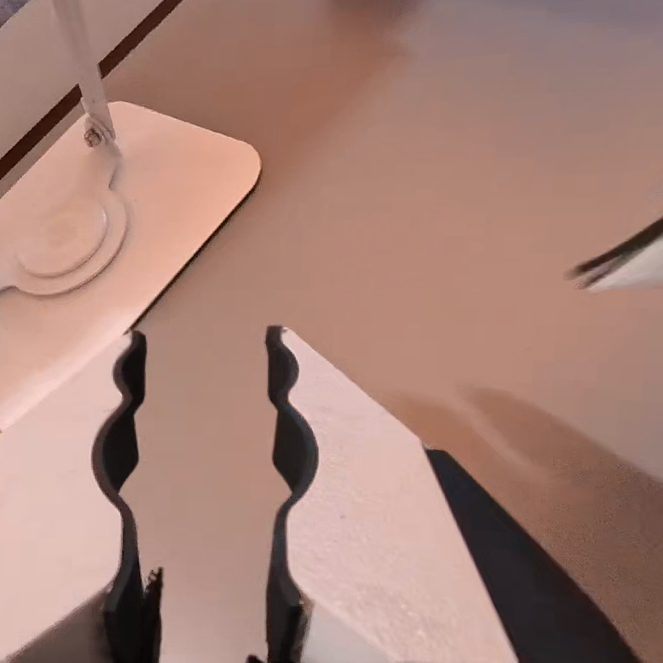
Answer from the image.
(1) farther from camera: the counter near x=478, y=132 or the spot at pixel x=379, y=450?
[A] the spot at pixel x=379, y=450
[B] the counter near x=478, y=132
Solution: [B]
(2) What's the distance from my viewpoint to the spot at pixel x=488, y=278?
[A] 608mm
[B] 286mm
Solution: [B]
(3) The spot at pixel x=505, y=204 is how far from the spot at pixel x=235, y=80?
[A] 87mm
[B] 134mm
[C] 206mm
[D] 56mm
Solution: [C]
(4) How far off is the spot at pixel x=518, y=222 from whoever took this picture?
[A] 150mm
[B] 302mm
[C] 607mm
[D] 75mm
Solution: [B]
